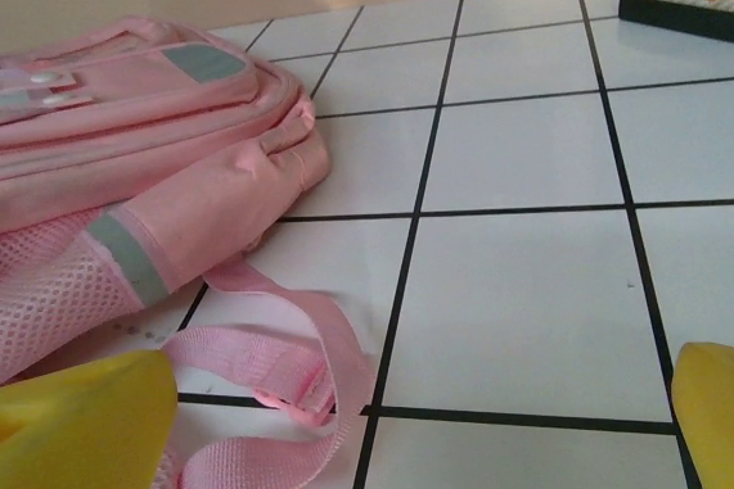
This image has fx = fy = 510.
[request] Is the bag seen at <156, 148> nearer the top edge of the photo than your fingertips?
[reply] yes
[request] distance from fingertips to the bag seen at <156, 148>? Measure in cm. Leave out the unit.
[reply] 18.9
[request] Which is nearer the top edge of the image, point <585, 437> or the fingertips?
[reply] the fingertips
